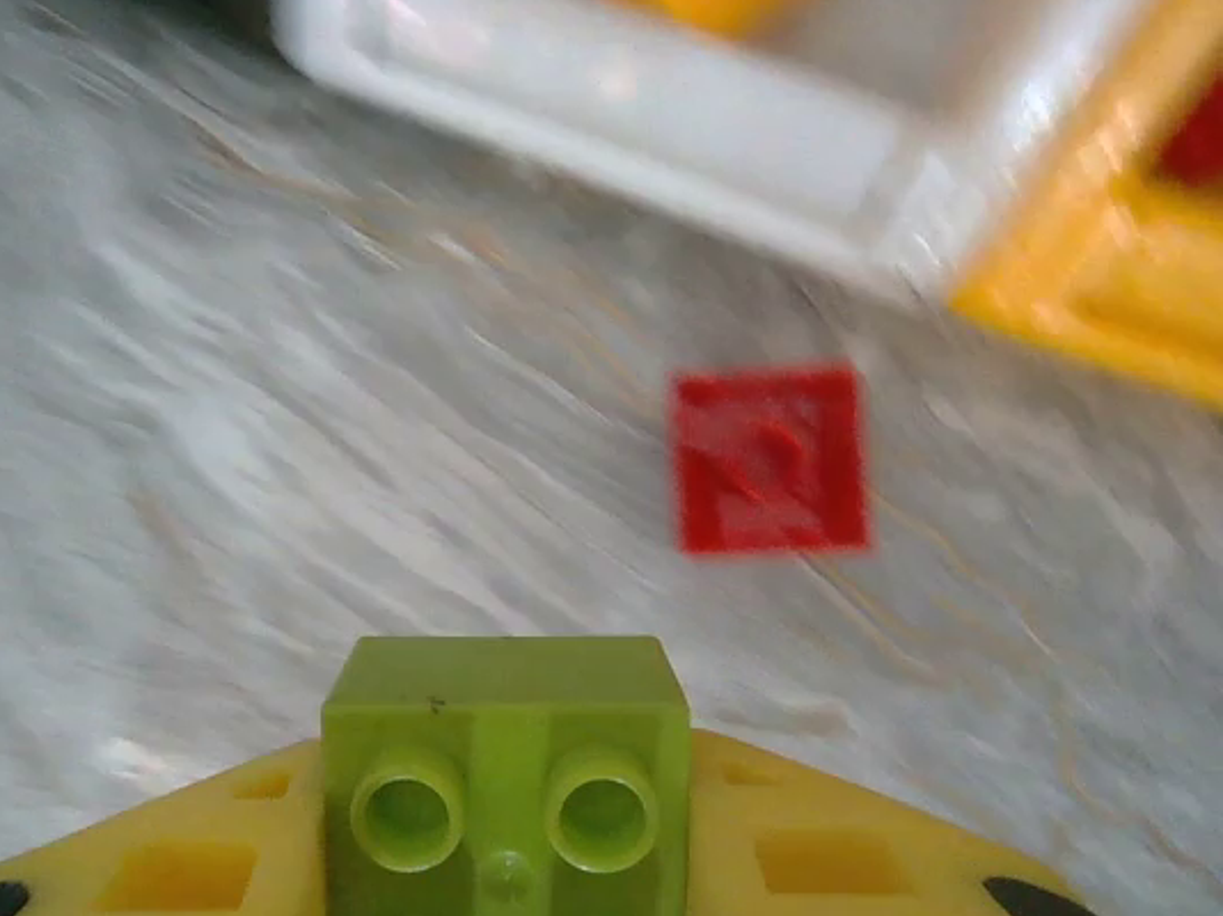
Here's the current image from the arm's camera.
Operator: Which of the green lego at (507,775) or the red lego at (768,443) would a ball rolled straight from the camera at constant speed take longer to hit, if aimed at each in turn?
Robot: The red lego.
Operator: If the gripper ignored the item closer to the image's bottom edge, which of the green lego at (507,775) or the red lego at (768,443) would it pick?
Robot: The red lego.
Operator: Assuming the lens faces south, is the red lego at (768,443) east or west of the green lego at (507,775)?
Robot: West.
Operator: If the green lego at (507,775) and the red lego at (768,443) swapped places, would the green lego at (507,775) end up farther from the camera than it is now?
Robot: Yes.
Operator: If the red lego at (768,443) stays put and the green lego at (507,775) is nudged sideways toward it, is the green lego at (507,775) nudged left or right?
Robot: Right.
